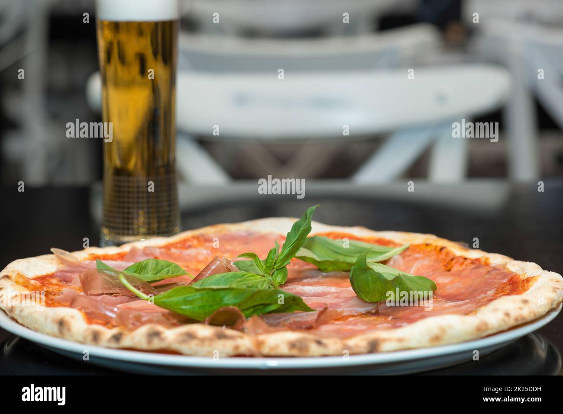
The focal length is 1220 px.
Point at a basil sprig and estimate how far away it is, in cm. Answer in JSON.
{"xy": [224, 297], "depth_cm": 60.4}
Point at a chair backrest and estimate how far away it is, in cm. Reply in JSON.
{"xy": [335, 101], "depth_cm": 129.5}
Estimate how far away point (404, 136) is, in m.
1.332
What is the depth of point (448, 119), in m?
1.295
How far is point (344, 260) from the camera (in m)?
0.697
